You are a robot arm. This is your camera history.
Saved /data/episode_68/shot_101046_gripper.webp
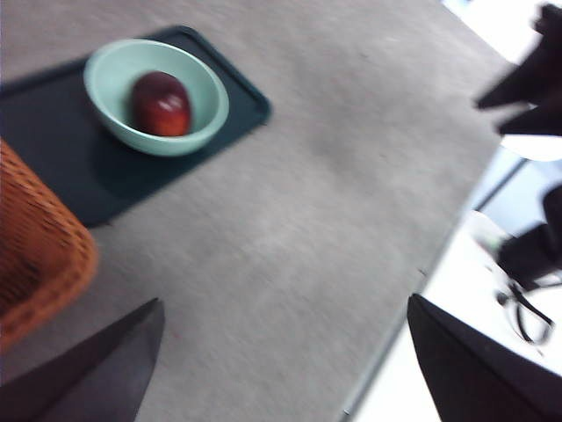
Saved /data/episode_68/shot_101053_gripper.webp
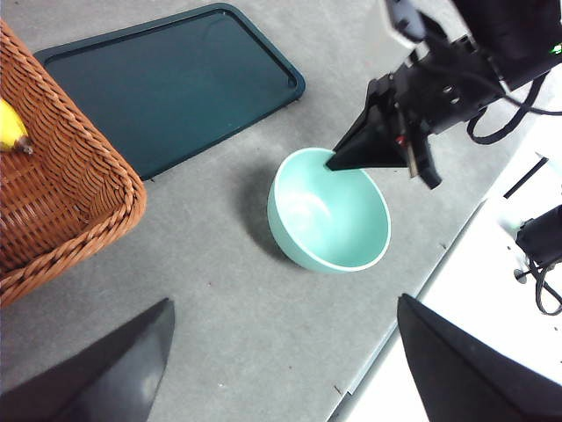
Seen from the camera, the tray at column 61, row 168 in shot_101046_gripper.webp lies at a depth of 35cm.
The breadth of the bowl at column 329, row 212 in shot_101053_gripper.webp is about 12cm.
